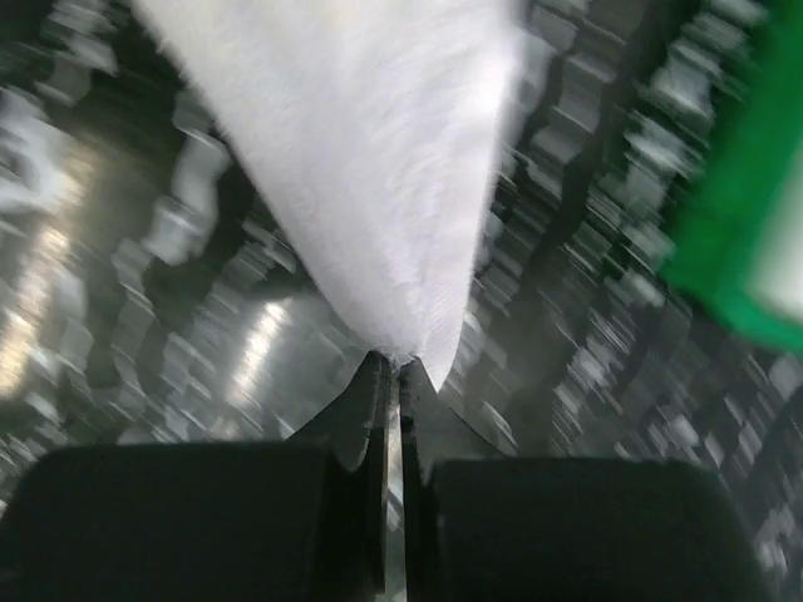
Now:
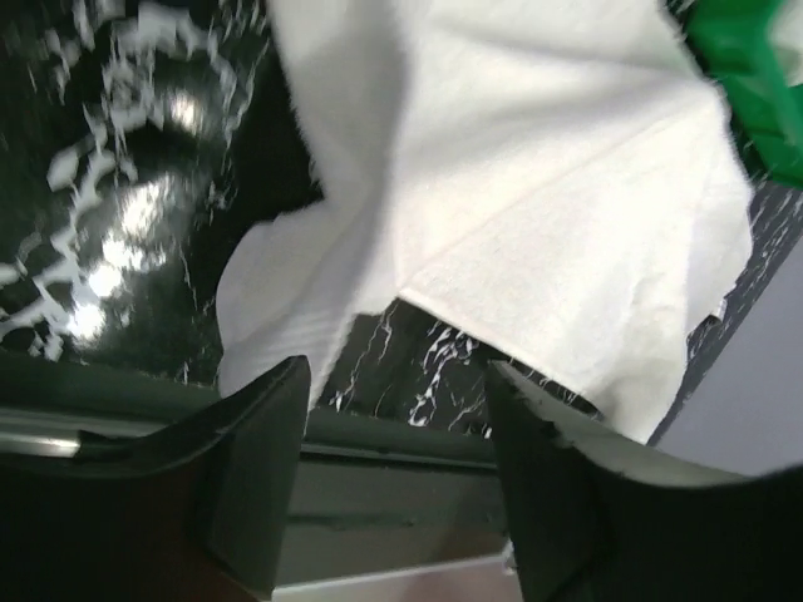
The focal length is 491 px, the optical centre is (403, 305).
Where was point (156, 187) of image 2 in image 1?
out of view
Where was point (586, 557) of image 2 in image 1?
on the gripper
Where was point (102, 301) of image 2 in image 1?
out of view
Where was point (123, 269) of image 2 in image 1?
out of view
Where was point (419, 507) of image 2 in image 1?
out of view
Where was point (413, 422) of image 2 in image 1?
out of view
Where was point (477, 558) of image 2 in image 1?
out of view
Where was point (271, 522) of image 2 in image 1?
on the gripper
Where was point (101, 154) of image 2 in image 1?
out of view
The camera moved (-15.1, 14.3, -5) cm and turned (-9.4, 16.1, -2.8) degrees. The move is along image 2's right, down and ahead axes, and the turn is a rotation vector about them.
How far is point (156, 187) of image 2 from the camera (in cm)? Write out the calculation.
Match in image 1: out of view, so can't triangulate
Estimated depth ≈ 21.4 cm
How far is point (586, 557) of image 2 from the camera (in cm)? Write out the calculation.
Match in image 1: it moves with the camera, so can't triangulate
Estimated depth ≈ 6.5 cm
